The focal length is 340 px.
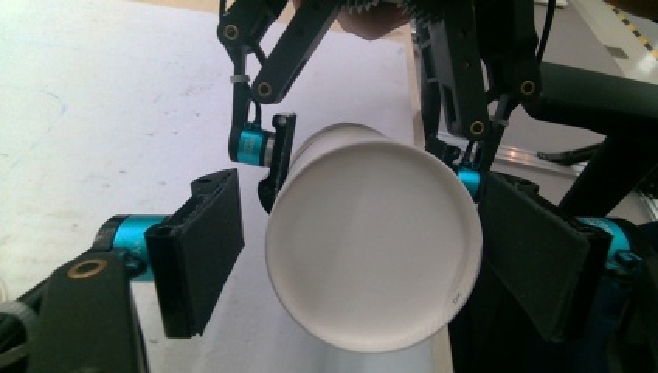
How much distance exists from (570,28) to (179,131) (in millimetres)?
2165

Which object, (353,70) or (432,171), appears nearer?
(432,171)

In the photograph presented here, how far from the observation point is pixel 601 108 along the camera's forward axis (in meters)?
0.30

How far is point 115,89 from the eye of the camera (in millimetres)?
309

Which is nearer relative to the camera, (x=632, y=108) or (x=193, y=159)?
(x=193, y=159)

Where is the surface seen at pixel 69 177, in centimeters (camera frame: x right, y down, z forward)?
(-18.8, -0.6, 24.1)

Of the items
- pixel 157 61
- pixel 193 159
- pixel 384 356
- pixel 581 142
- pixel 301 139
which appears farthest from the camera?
pixel 581 142

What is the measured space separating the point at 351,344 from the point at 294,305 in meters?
0.02

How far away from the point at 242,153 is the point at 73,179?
185 millimetres

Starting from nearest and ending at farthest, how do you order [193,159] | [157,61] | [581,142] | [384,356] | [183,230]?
[183,230]
[384,356]
[193,159]
[157,61]
[581,142]

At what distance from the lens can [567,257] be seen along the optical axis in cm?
6.8

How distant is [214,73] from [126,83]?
0.08 meters

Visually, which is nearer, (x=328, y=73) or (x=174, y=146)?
(x=174, y=146)

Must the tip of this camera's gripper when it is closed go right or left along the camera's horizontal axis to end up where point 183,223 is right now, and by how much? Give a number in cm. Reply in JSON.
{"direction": "left", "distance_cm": 4.1}

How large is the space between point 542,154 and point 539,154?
0.01 m

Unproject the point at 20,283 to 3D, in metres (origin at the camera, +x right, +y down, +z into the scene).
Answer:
(-0.177, 0.056, 0.192)

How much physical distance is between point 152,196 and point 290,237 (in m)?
0.20

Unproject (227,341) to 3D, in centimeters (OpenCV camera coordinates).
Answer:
(-5.6, 8.5, 18.5)

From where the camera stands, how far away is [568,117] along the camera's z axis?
30.6 cm

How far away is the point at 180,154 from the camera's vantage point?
0.874 feet

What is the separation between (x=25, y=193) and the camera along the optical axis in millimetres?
230

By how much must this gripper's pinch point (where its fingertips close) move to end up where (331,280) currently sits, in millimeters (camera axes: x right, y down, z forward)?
(-9, 15, -34)

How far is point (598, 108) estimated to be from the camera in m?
0.30

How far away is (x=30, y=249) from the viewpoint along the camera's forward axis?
20.5 centimetres

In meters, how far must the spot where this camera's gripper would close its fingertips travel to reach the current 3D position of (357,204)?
0.04

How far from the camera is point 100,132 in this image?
0.27m

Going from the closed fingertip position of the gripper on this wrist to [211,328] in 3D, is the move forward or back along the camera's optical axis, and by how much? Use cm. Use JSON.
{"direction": "forward", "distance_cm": 7.4}
